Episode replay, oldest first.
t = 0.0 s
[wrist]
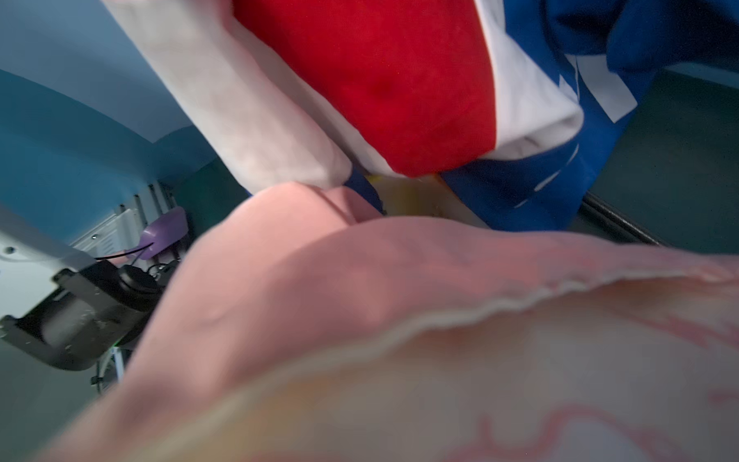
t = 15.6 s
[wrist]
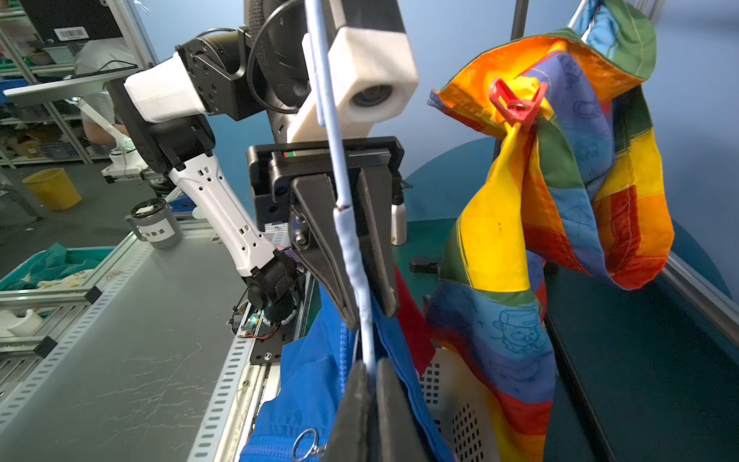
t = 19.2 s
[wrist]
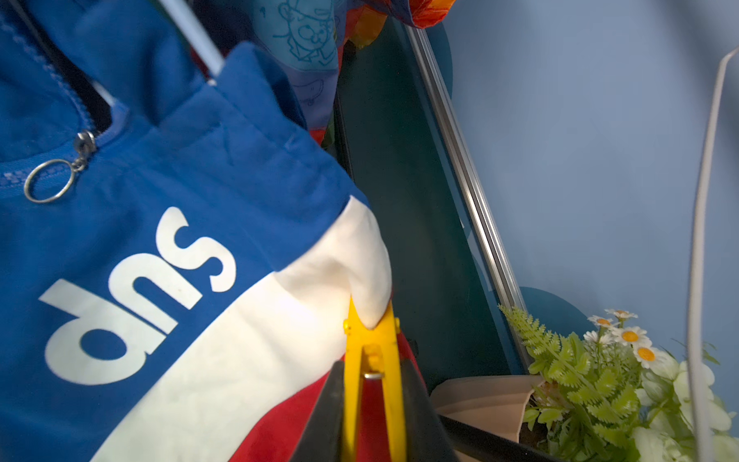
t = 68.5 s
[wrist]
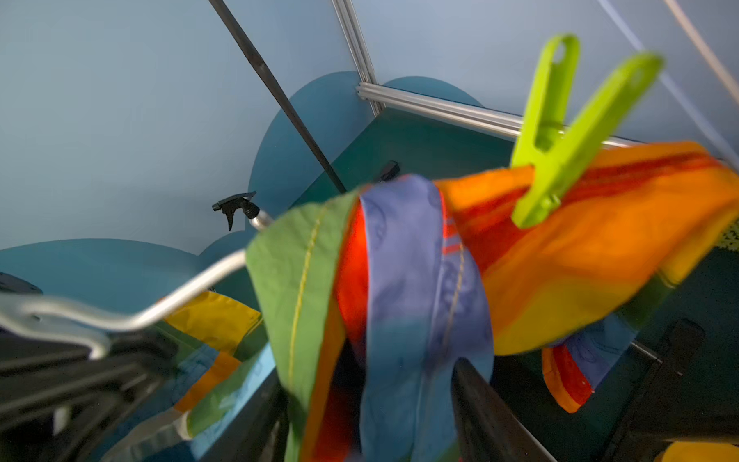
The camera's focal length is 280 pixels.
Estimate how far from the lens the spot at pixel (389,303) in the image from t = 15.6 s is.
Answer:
13.7 cm.
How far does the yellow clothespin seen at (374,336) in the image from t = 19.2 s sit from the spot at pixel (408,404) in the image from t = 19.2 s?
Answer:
approx 2.4 cm
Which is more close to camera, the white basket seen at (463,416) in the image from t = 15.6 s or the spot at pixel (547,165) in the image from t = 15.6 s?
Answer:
The spot at pixel (547,165) in the image from t = 15.6 s is the nearer one.
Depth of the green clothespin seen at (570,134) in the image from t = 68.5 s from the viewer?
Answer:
Its depth is about 8.2 cm.
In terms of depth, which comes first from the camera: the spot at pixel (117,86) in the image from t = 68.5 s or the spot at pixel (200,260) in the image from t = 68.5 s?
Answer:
That's the spot at pixel (117,86) in the image from t = 68.5 s.
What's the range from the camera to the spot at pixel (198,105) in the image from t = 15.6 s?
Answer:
30.8 cm from the camera.
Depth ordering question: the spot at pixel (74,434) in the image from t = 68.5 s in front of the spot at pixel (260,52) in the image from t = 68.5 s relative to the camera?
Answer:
Yes
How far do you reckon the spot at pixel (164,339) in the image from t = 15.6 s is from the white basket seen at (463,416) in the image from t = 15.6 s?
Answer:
Estimated: 59.1 cm.
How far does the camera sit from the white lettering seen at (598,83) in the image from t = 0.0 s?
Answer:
It's roughly 25.6 cm from the lens.
